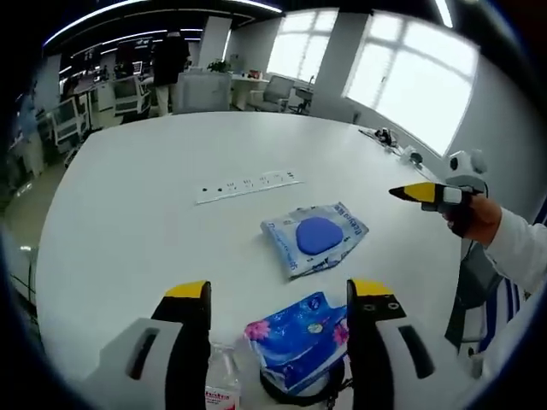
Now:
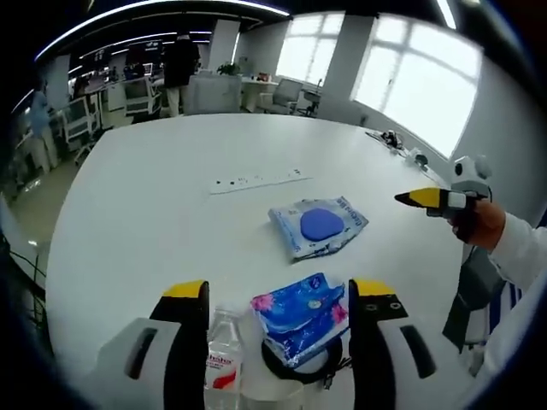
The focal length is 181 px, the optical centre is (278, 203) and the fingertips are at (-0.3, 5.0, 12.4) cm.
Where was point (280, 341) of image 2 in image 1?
[280, 371]
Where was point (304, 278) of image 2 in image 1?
[302, 299]
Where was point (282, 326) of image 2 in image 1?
[281, 356]
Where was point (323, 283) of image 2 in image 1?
[323, 303]
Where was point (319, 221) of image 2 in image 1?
[316, 231]
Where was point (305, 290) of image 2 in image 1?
[304, 312]
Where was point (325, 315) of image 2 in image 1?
[326, 339]
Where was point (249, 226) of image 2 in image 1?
[240, 239]
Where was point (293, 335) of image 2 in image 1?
[293, 363]
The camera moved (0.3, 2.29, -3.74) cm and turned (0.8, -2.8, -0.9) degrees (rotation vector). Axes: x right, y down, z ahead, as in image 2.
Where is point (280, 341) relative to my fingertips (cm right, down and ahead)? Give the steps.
Match in image 1: (280, 371)
Lens distortion: too large to triangulate
Estimated depth ≈ 17.1 cm
Right of the camera ≈ 0.2 cm
Down from the camera ≈ 16.7 cm
Offset = (right, down, depth) − fingertips = (0.2, 16.7, 17.1) − (-0.3, 5.0, 12.4) = (0.5, 11.7, 4.7) cm
Between the fingers? no
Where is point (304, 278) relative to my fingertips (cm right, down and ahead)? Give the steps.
Match in image 1: (302, 299)
Lens distortion: too large to triangulate
Estimated depth ≈ 26.5 cm
Right of the camera ≈ 4.1 cm
Down from the camera ≈ 11.9 cm
Offset = (right, down, depth) − fingertips = (4.1, 11.9, 26.5) − (-0.3, 5.0, 12.4) = (4.4, 6.9, 14.1) cm
Between the fingers? no
